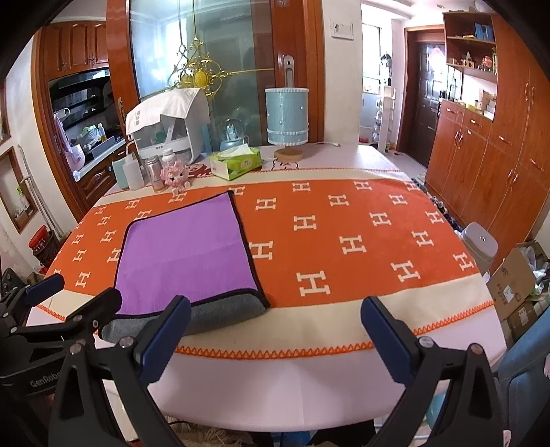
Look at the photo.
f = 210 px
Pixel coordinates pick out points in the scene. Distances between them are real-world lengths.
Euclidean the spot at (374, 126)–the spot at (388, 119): 1 foot
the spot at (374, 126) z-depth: 9 feet
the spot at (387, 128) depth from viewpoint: 8 feet
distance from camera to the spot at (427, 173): 6 feet
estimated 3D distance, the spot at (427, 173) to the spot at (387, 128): 4 feet
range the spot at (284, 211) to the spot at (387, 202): 1 foot
